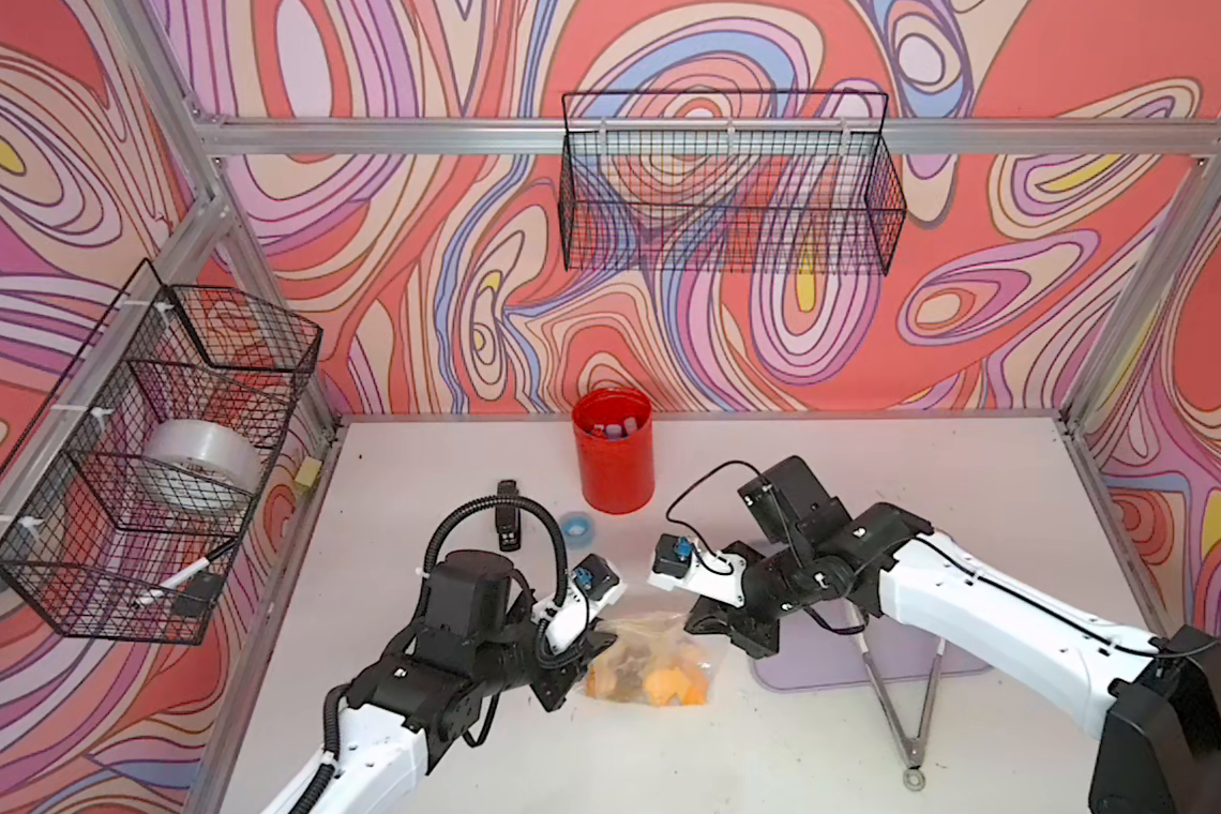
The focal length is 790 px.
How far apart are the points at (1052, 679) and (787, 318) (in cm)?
74.1
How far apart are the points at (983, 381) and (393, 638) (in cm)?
97.9
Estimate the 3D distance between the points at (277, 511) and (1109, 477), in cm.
124.3
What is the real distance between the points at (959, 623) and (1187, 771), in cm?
15.4
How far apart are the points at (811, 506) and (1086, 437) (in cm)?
81.9
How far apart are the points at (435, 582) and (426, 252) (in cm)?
60.0
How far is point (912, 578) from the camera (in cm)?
57.4
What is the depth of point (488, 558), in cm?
66.4
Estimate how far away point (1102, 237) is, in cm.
104.2
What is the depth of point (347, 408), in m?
1.250
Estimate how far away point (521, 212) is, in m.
1.007
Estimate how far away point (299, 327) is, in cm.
86.2
